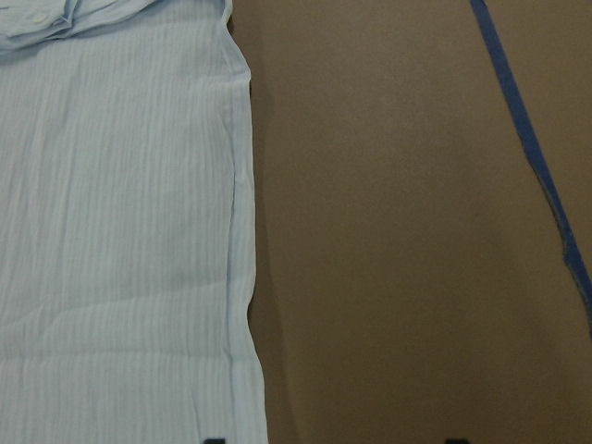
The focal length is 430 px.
From the camera, how far is the spot at (257, 142) (metres)?
Answer: 0.29
How far apart are the spot at (566, 181) and the spot at (126, 102) in real space, point to point (metres)?
Answer: 0.30
Depth to the spot at (566, 181), please. Give it in metres.
Answer: 0.25
For this image, is the camera closer to the spot at (416, 382) or not, when compared with the spot at (126, 102)? True or false?
Answer: true
what is distance of the spot at (107, 279) to the camera
Give it in metres.
Answer: 0.27
How long would a straight line from the spot at (257, 142) to the spot at (107, 279) be (metres)?
Answer: 0.13
